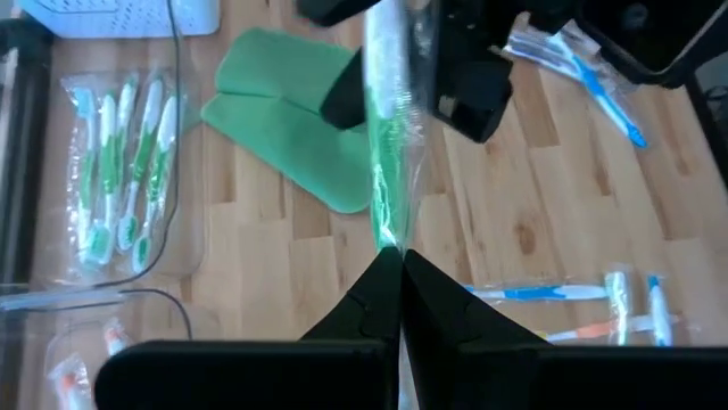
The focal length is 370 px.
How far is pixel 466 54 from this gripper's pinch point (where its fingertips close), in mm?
95

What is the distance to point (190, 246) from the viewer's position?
34.5 cm

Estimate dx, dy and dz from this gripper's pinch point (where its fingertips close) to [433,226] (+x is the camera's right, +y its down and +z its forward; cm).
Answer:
(5.9, -0.1, 26.4)

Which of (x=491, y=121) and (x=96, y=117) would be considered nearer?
(x=491, y=121)

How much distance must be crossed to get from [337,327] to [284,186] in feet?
1.05

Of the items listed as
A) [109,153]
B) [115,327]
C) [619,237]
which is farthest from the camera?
[619,237]

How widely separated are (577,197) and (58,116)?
1.781 feet

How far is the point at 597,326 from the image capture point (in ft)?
1.17

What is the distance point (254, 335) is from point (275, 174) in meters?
0.15

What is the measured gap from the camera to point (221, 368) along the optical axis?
35 mm

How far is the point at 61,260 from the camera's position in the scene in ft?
1.08

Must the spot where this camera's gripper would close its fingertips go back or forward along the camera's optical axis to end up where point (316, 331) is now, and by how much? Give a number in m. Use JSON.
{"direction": "back", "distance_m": 0.048}

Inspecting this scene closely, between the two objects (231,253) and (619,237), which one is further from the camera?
(619,237)

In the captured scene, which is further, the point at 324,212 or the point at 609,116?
the point at 609,116

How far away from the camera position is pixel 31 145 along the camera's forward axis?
34.9 centimetres

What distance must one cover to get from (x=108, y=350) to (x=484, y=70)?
355 millimetres

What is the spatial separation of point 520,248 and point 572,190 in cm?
9.3

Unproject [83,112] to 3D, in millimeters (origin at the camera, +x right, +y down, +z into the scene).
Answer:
(-281, -95, 362)

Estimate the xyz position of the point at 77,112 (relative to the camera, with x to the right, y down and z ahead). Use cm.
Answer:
(-28.8, -9.6, 36.5)

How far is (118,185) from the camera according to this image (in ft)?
1.13

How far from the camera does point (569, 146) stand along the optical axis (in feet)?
1.35

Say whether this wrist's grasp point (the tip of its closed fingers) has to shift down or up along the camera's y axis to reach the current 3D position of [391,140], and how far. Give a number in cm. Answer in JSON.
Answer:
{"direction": "up", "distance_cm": 4.0}

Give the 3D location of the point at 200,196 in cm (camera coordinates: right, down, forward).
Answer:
(-16.2, -1.1, 35.9)

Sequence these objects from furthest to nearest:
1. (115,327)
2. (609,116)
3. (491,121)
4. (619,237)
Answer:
(609,116), (619,237), (115,327), (491,121)

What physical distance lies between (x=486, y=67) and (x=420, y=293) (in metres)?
0.11

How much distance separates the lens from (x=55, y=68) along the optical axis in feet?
1.23

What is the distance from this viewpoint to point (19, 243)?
1.064 feet
